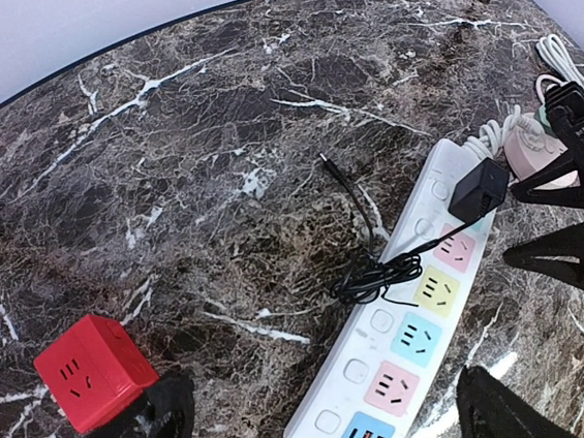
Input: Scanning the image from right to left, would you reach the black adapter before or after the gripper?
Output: before
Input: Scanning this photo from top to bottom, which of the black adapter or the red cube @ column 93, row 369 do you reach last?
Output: the red cube
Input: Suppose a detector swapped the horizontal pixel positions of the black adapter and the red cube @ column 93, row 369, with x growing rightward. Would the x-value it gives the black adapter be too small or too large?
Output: too small
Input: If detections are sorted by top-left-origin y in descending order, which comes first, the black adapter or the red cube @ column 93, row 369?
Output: the red cube
